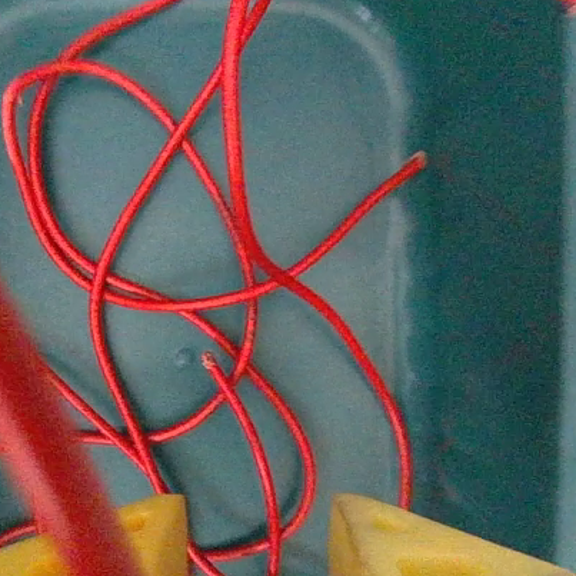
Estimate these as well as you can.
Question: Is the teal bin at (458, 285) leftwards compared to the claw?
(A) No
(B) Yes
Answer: (A) No

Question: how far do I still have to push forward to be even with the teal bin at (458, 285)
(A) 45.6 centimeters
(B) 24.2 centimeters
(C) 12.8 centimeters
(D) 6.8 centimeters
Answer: (D) 6.8 centimeters

